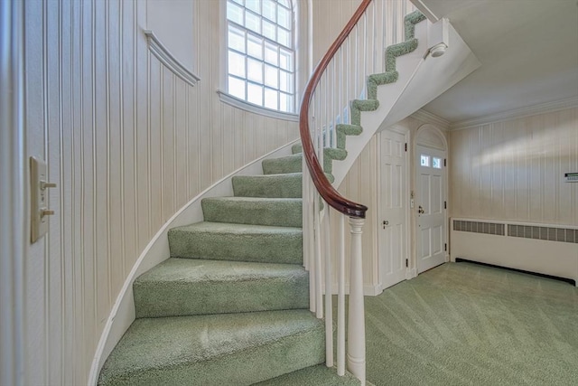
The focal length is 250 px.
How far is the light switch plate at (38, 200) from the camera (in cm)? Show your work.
Edges: (38, 158), (38, 241)
True span ≈ 15.4 cm
Span in the image = 241 − 158 = 83 px
Depth = focal length × true span / span in the image = 250 × 15.4 / 83 = 46.4 cm
